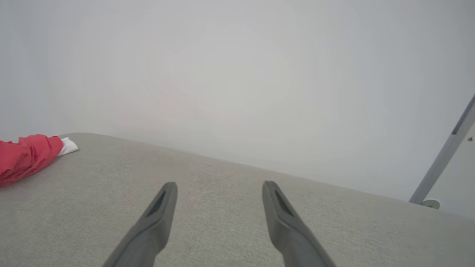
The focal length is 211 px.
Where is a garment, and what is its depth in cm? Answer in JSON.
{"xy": [0, 163], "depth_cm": 35.1}
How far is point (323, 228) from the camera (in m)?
0.310
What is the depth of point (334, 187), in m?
0.421
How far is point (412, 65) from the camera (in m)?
0.405
